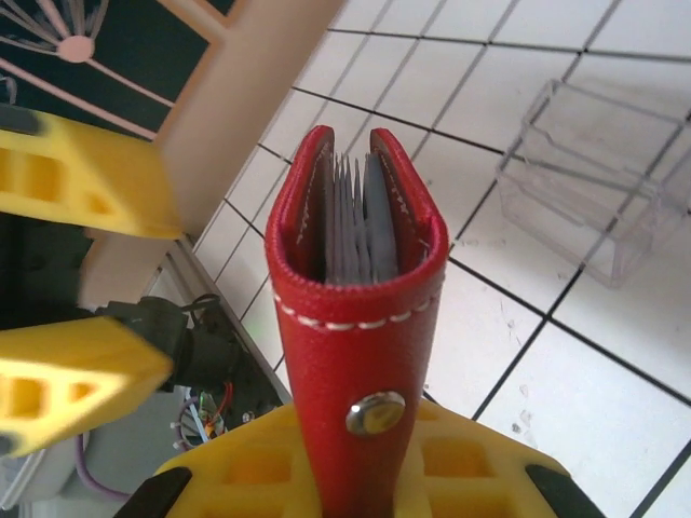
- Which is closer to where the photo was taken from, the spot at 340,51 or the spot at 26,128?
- the spot at 26,128
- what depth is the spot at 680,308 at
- approx. 246 mm
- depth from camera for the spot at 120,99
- approx. 600 mm
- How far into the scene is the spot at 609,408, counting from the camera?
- approx. 252 mm
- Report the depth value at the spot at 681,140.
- approx. 276 mm
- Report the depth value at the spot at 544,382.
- approx. 280 mm
